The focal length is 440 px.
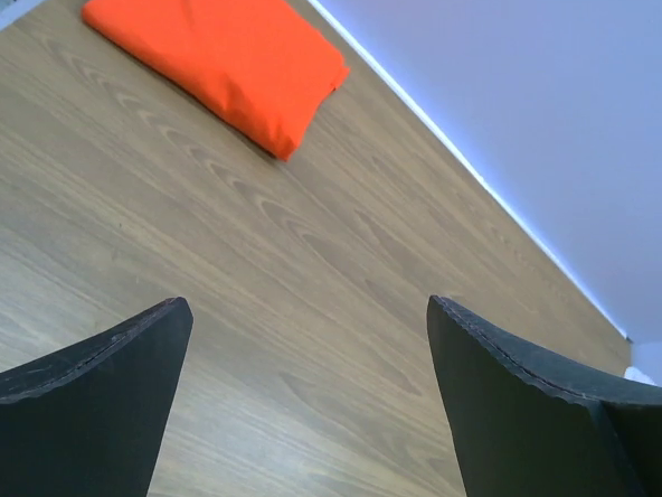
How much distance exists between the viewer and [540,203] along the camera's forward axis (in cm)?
74.8

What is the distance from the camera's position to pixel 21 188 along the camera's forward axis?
32.4cm

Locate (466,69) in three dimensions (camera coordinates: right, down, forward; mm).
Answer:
(190, -250, 618)

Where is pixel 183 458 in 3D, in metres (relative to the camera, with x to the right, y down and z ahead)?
(-0.116, 0.166, 0.338)

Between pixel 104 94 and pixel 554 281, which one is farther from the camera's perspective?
pixel 554 281

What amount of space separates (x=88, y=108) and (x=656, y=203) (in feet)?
2.530

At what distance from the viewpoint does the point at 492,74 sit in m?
0.609

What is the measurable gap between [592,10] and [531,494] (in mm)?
601

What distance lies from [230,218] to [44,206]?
0.510ft

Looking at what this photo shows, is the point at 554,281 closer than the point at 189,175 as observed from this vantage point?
No

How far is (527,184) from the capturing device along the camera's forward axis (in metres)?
0.727

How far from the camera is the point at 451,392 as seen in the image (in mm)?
126

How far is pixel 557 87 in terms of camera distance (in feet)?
1.948

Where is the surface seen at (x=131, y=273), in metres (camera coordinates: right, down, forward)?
(-0.164, 0.021, 0.355)

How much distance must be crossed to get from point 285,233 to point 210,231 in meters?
0.083

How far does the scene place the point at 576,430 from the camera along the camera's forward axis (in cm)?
6.4

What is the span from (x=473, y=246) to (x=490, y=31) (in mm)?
294

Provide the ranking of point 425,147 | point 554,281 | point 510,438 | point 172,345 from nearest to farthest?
point 510,438, point 172,345, point 425,147, point 554,281

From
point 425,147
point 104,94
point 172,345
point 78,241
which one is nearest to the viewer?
point 172,345

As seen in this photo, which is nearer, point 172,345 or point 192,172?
point 172,345

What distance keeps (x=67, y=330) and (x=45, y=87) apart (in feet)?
0.657

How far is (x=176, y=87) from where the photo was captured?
43.0cm

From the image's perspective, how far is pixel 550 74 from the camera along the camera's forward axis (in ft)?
1.911
